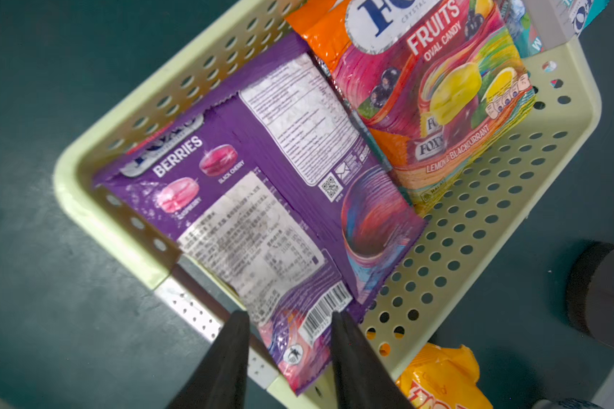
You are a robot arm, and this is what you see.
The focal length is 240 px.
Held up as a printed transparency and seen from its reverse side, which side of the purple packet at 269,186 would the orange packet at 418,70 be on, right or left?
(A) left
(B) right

A

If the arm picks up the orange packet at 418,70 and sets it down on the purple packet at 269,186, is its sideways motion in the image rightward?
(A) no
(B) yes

A

